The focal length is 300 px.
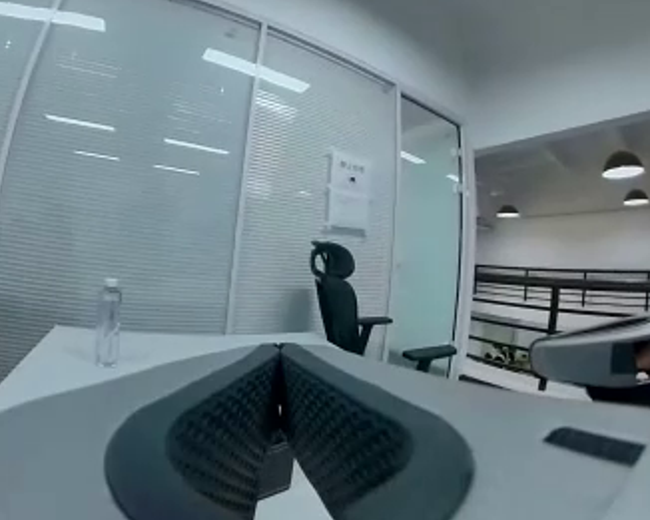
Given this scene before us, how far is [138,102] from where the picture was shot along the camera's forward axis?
104.5cm

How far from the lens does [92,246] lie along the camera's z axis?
1012mm

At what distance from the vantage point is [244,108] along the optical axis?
134.1 centimetres

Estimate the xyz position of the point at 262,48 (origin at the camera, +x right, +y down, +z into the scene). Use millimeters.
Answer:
(-316, -1153, 1359)

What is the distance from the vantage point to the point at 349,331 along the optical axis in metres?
1.222

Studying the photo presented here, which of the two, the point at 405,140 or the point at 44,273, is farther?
the point at 405,140

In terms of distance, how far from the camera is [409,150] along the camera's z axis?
2100mm

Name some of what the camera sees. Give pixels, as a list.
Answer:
- clear water bottle (110,317)

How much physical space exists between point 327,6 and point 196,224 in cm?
172.1

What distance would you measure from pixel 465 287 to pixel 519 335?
210.7 cm

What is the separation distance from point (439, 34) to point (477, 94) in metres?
0.679

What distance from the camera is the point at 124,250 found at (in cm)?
109.1

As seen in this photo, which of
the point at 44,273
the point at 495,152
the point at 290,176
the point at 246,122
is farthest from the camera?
the point at 495,152

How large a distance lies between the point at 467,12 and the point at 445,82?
0.958 meters

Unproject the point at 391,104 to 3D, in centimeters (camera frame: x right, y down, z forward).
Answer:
(50.9, -108.9, 196.4)

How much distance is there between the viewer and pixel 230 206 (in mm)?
1349

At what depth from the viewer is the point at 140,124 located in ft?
3.496

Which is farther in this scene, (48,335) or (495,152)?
(495,152)
